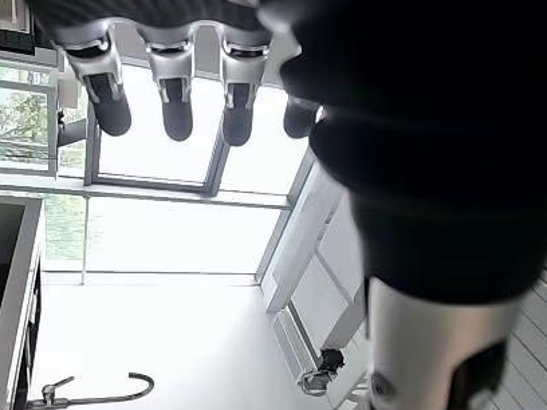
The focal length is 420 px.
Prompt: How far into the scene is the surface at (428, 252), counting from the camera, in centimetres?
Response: The range from the camera to the surface at (428, 252) is 9.2 cm.

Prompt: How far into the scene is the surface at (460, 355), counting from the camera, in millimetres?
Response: Seen from the camera, the surface at (460, 355) lies at a depth of 124 mm.

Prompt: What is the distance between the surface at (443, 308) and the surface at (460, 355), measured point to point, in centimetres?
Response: The distance of the surface at (443, 308) from the surface at (460, 355) is about 2.6 cm.

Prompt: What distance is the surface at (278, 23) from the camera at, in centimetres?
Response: The estimated depth of the surface at (278, 23) from the camera is 7.7 cm.

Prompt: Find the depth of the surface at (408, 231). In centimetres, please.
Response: In camera coordinates, the surface at (408, 231) has a depth of 8.9 cm.

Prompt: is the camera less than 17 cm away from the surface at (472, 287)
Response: yes

